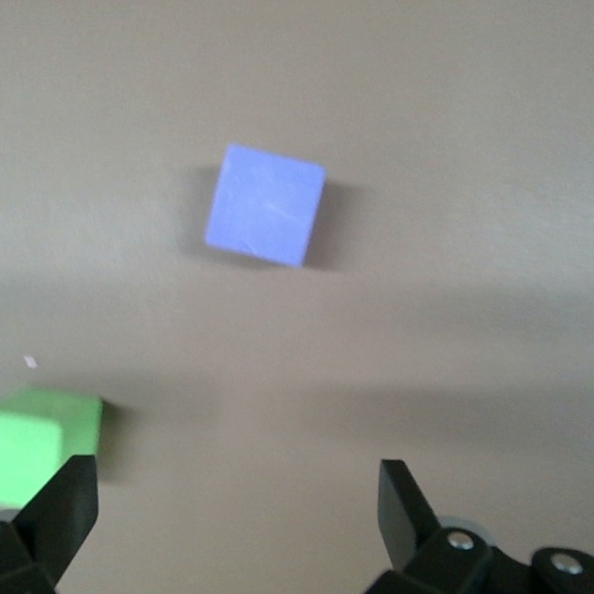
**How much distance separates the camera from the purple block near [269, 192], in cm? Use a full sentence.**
The camera sees the purple block near [269, 192] at a depth of 28.2 centimetres.

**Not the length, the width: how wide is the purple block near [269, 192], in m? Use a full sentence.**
A grasp on the purple block near [269, 192] requires a jaw opening of about 0.059 metres.

